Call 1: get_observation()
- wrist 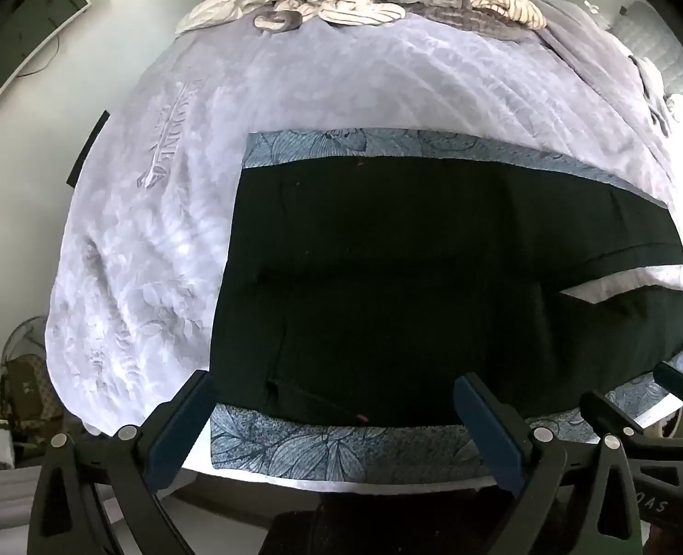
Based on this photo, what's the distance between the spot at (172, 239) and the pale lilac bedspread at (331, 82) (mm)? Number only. 296
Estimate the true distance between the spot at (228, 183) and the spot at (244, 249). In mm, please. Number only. 99
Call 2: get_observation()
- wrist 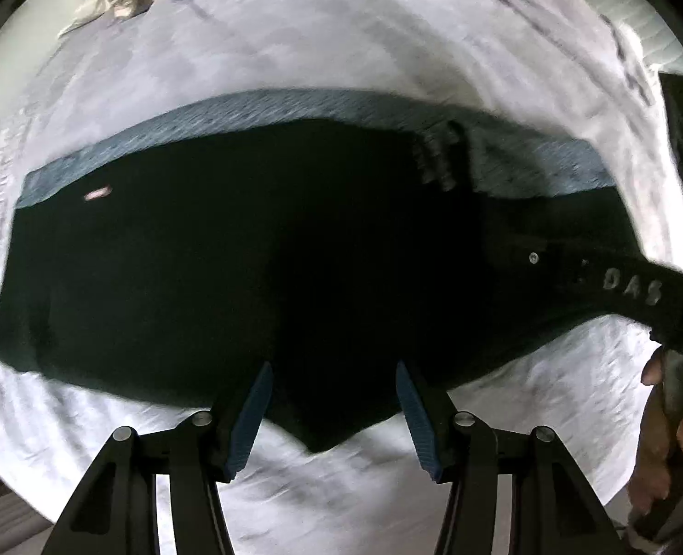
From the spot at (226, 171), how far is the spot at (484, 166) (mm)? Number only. 148
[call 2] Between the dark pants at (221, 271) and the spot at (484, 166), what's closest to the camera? dark pants at (221, 271)
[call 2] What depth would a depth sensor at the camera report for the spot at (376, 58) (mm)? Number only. 156
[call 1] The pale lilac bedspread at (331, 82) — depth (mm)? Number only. 333
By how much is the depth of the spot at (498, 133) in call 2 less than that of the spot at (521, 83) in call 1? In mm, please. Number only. 176
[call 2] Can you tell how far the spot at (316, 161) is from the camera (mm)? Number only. 137
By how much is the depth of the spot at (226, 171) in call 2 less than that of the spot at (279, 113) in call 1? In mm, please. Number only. 186
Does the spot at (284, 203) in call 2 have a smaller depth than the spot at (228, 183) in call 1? Yes.
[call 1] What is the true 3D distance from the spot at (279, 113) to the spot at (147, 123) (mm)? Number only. 250
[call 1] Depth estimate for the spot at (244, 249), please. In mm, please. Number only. 253
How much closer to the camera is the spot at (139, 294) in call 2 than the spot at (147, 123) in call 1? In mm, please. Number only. 222
